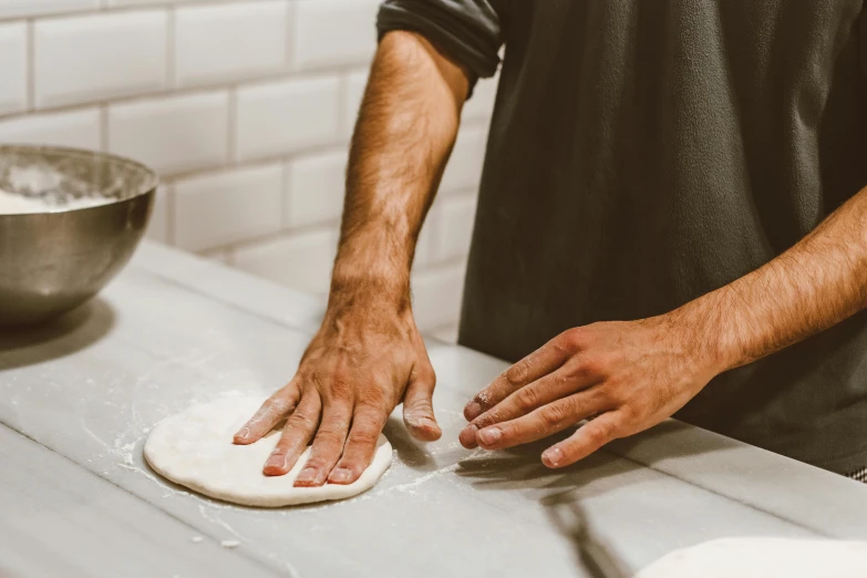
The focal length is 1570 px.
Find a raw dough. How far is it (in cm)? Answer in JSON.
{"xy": [239, 466], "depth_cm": 114.1}
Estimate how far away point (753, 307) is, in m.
1.195
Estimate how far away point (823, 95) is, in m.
1.272
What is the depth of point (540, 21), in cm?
136.5
